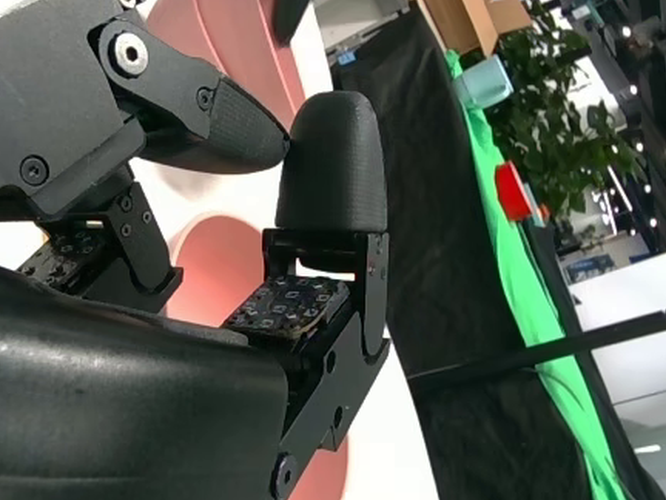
Input: Which object has the greater depth, pixel [395, 219] or pixel [592, 239]?
Output: Pixel [592, 239] is the farther one.
Input: Quick one: depth of pixel [131, 417] in cm?
Output: Around 6.5 centimetres.
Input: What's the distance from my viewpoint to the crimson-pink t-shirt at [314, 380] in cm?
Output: I can't tell, because I don't see any crimson-pink t-shirt.
